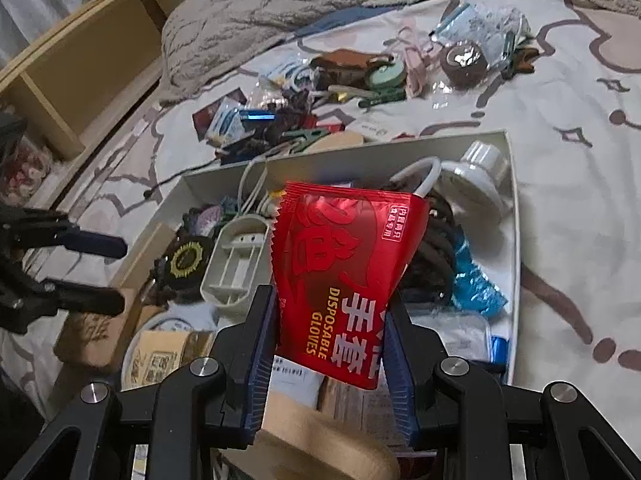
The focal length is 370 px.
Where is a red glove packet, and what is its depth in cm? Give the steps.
Position in the image: (343, 246)
Edge pixels: (306, 366), (361, 189)
Apparent size = sqrt((361 - 306)^2 + (366 - 189)^2) = 185 px
True size ≈ 5.9 cm
Distance = focal length * true size / apparent size = 370 * 5.9 / 185 = 11.8 cm
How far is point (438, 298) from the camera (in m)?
0.18
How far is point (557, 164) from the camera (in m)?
0.23
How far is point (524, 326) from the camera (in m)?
0.17
